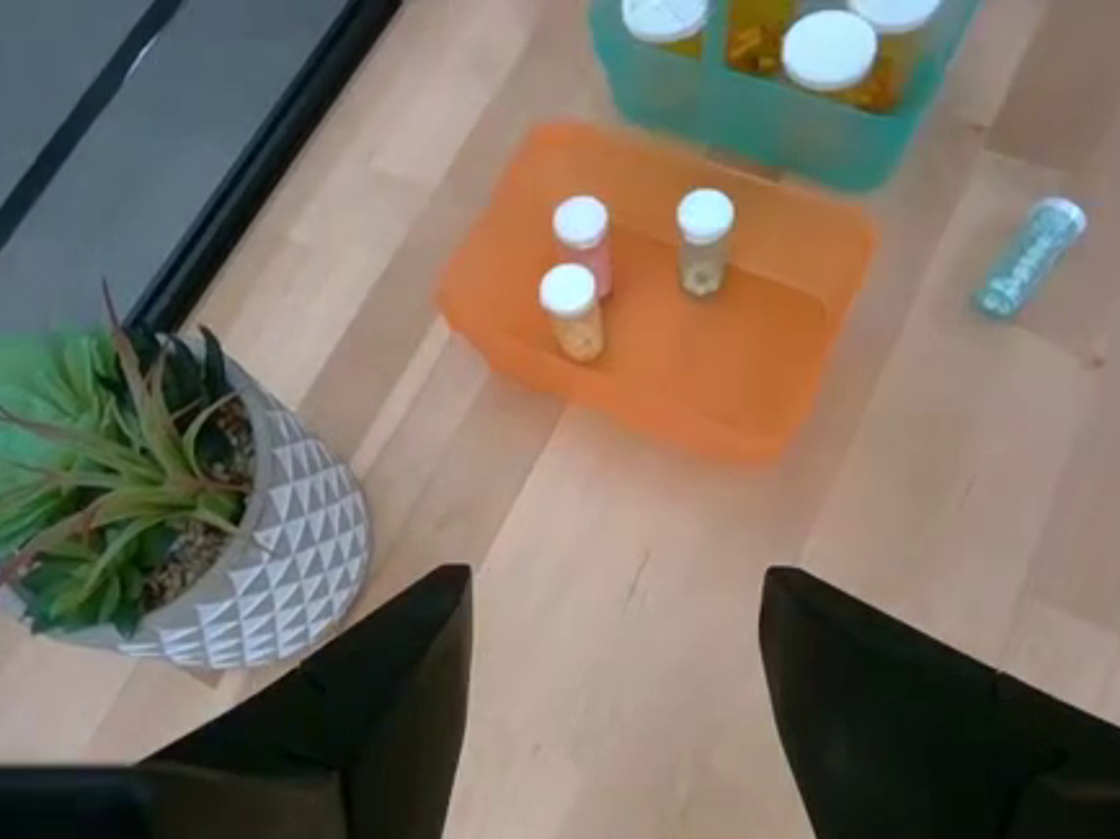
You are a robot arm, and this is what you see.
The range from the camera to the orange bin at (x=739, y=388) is 0.44 m.
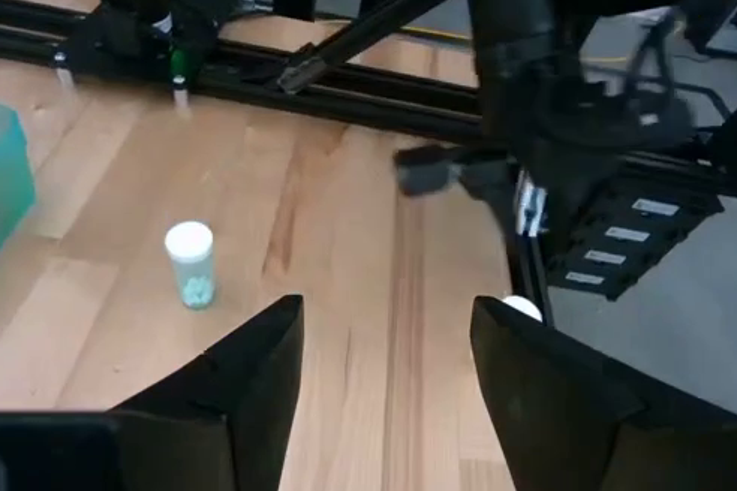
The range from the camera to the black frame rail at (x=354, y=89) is 0.49 m.
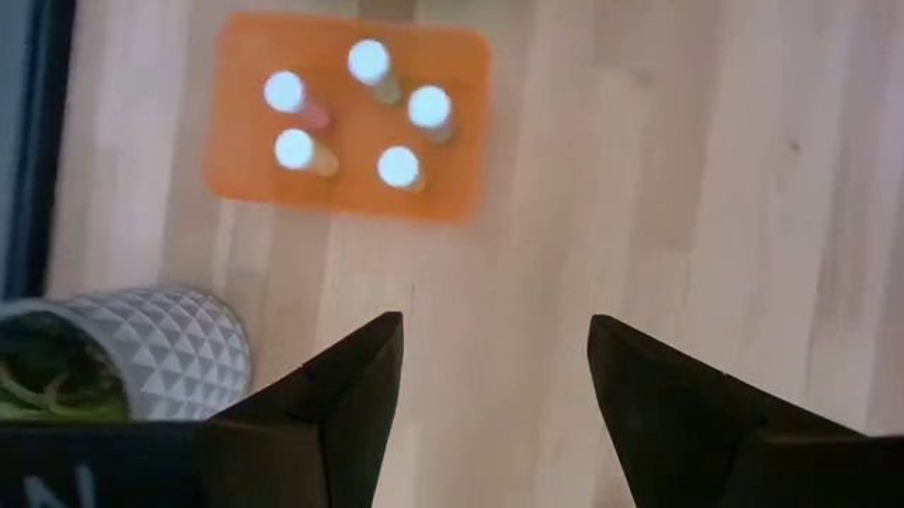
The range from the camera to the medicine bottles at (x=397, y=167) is 0.30 m.
